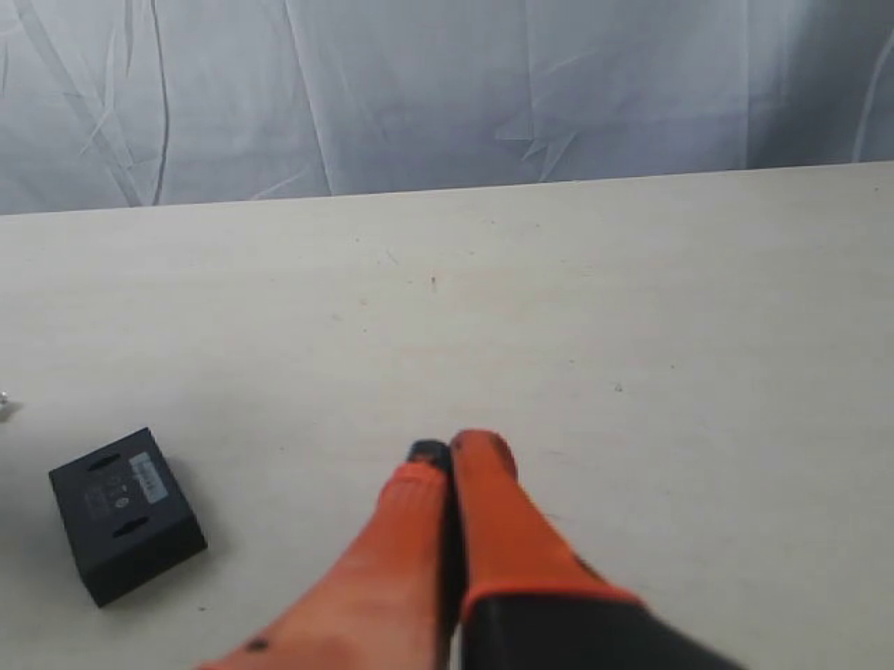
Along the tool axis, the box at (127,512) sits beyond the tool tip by 17.9 cm.
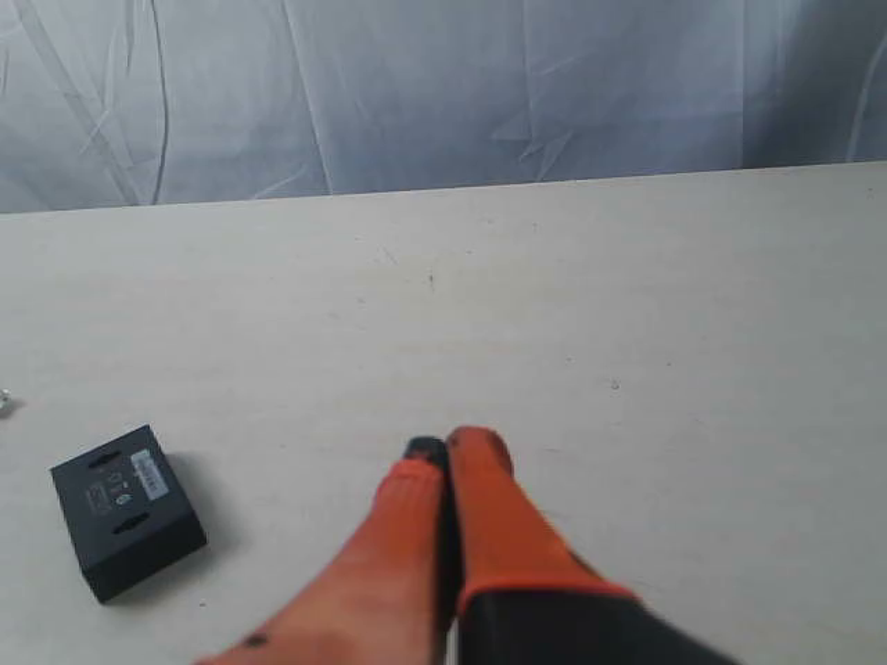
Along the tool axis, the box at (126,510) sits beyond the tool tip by 17.9 cm.
